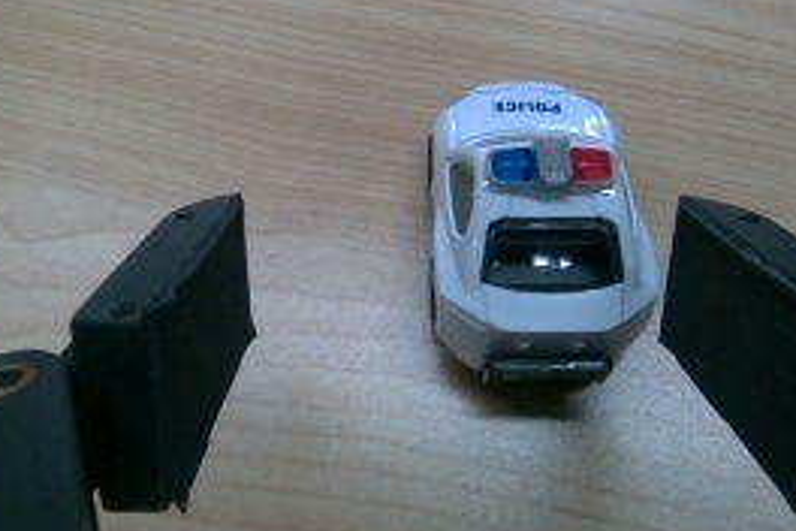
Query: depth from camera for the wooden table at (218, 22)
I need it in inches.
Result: 7.2 in
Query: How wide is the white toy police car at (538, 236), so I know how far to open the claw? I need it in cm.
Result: 3.7 cm
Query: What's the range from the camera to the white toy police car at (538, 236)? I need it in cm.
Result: 11.4 cm
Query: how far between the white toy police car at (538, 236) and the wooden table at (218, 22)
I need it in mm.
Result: 115 mm
